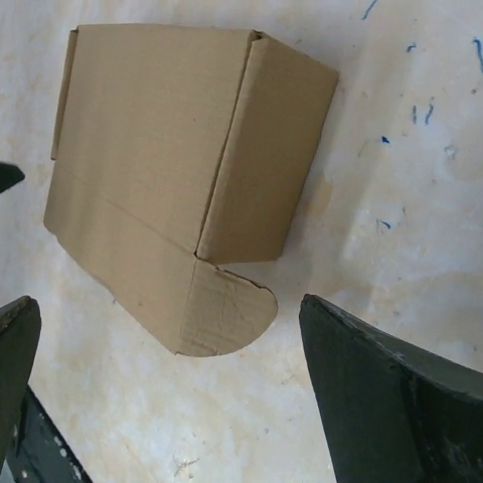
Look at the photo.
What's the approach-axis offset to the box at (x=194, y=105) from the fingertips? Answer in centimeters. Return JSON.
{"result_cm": 8.5}
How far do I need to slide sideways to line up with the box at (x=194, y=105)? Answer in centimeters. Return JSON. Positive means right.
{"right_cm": 1.0}
